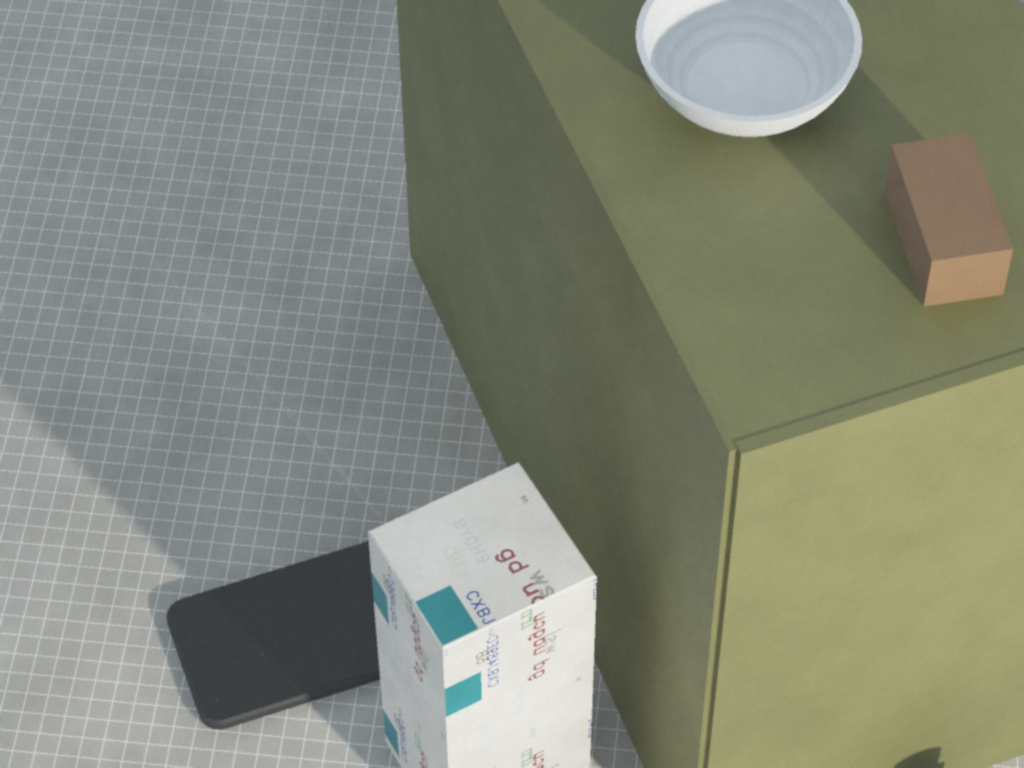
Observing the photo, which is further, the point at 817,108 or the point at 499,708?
the point at 499,708

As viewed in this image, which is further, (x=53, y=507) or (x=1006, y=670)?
(x=53, y=507)

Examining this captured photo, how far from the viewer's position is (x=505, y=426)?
4.770 feet

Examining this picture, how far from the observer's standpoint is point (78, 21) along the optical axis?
1.671 m

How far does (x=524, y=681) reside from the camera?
1257mm

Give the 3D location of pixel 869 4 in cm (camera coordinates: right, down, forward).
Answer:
(15.2, -16.2, 120.3)

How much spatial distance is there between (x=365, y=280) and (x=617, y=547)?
0.322 m

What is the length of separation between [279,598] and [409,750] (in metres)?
0.126

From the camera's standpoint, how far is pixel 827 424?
1073mm

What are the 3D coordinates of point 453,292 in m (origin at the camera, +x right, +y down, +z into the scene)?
(-0.031, -0.048, 1.481)

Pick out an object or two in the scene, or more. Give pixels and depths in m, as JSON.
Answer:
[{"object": "box", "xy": [484, 631], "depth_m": 1.204}, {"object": "bowl", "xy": [749, 59], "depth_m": 1.180}]

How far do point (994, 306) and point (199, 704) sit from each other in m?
0.482

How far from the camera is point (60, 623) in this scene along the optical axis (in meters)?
1.426

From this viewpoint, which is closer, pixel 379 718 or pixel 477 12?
pixel 477 12

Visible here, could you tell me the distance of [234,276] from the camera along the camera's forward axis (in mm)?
1557

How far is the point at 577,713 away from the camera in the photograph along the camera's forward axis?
1.307m

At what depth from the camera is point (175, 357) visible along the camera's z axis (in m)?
1.525

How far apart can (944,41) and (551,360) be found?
242 millimetres
